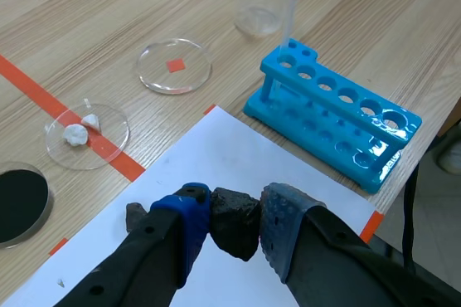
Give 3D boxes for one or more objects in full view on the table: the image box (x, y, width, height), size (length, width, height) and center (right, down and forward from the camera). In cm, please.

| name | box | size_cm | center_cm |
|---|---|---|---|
| blue test tube rack | [244, 40, 178, 153] | [15.8, 7.6, 7.4] | [10.3, -4.3, 34.8] |

